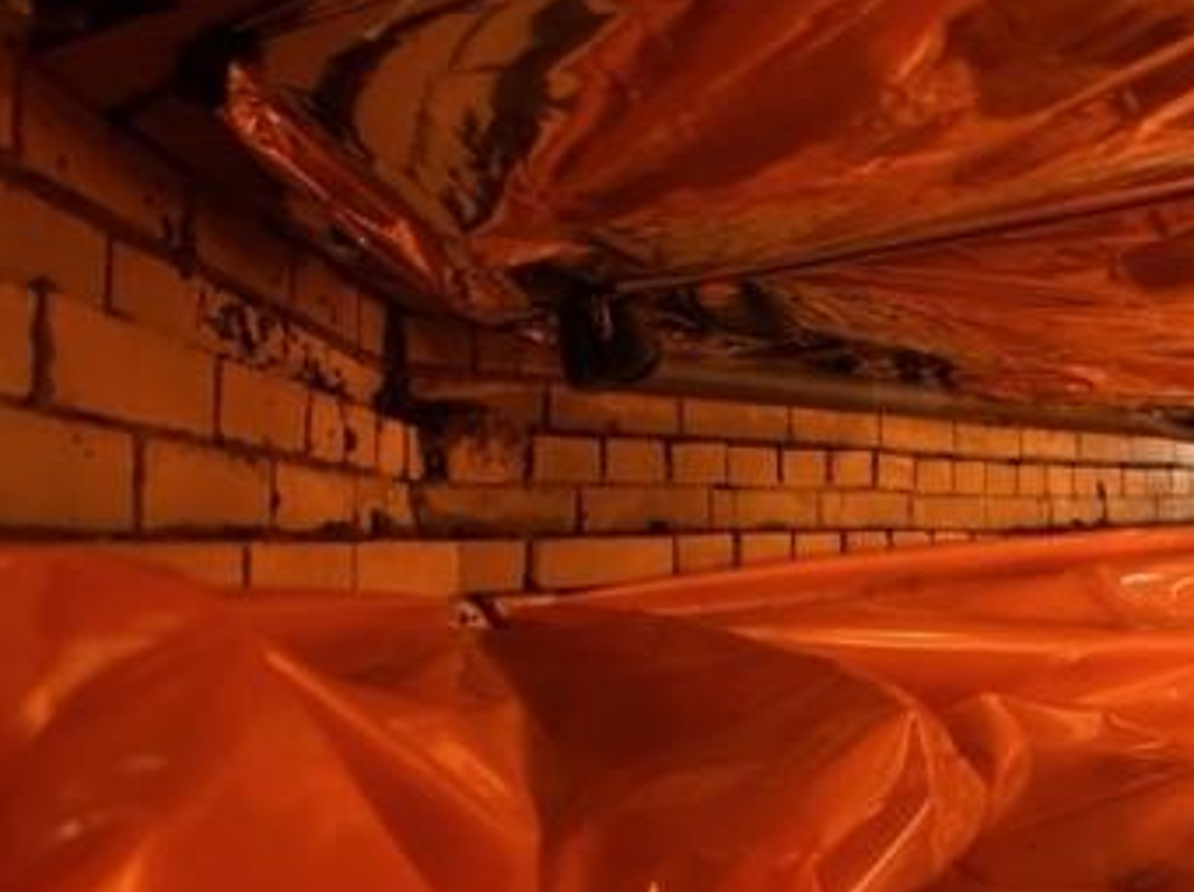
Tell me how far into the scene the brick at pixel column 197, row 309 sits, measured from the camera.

approx. 116.7cm

